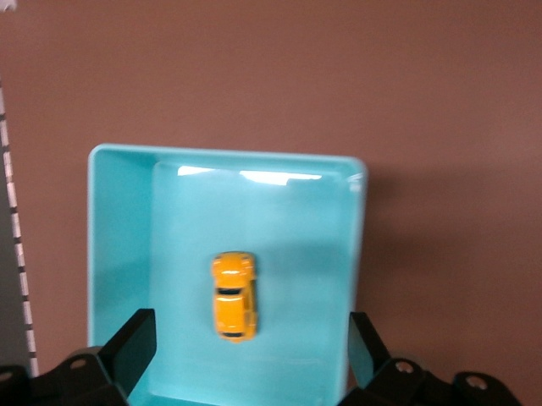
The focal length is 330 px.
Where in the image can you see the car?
[233, 297]

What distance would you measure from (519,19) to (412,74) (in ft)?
0.380

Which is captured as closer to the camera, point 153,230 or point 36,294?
point 153,230

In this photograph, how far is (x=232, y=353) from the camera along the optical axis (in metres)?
0.397

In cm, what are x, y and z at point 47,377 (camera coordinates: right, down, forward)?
(-7.4, 5.6, 10.7)

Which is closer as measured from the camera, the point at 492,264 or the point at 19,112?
the point at 492,264

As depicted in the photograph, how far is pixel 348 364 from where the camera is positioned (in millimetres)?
377

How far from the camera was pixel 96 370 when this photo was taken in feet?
0.346

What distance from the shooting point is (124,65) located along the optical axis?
15.43 inches

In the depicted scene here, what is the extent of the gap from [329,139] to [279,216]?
0.103 metres

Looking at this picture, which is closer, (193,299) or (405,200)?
(405,200)

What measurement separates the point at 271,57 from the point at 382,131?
5.89 inches

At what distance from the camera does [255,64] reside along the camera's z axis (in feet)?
1.223

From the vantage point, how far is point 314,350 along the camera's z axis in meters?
0.382

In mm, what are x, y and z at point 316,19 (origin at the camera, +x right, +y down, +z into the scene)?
(47, -208, 361)

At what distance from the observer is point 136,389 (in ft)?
1.270

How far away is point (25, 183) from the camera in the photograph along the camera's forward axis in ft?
1.372

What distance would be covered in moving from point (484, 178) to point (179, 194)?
343mm
